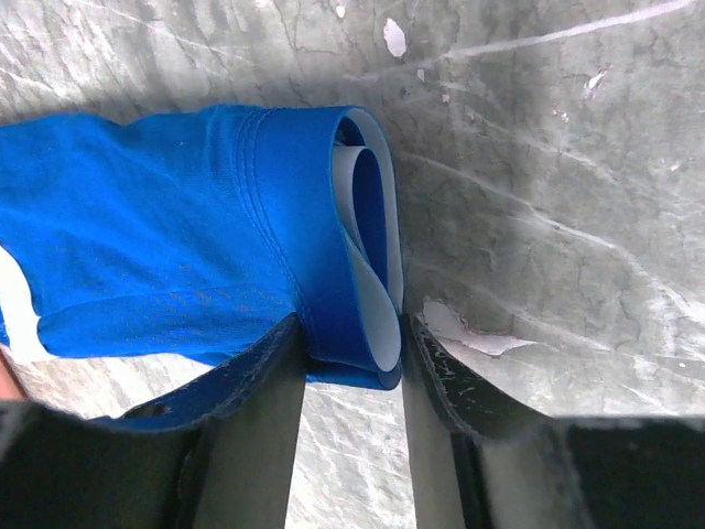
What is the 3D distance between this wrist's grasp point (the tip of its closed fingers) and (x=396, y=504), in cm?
9.8

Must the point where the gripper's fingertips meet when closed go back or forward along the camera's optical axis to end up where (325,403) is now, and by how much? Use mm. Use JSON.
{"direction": "forward", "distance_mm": 39}

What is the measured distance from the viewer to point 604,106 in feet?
0.329

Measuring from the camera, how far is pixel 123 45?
0.152 meters

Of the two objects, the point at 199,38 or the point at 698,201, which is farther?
the point at 199,38

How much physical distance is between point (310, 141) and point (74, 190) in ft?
0.328

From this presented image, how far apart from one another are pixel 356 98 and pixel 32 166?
0.392 ft

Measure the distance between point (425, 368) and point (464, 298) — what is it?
47 mm

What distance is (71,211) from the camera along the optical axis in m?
0.165

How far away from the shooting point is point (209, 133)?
122 mm

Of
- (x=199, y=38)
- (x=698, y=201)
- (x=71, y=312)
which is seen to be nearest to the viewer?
(x=698, y=201)

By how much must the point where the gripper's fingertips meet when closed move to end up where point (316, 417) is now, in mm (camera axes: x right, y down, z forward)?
(-15, 44, 45)

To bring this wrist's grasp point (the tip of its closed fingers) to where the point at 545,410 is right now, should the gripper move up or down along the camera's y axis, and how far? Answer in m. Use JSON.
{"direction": "down", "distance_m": 0.026}

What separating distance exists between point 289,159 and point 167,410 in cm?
5.8

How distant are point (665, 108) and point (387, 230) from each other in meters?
0.069

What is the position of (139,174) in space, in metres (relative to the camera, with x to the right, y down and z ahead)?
(-0.064, -0.027, 0.146)

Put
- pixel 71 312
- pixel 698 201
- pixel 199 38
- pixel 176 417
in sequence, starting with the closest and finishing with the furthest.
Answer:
pixel 176 417
pixel 698 201
pixel 199 38
pixel 71 312

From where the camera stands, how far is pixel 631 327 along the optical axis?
0.391ft

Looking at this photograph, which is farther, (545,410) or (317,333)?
(545,410)

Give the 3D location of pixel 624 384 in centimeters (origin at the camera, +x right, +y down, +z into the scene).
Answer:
(7.5, 3.3, 12.7)

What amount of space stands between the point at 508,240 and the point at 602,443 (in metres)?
0.097

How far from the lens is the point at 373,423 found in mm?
181

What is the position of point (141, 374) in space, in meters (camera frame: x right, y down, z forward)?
(-0.105, 0.055, 0.241)

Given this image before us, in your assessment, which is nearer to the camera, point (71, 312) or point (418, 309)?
point (418, 309)

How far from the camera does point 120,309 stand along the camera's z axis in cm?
17.7

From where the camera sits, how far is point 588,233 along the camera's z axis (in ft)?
0.373

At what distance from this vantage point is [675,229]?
10.5cm
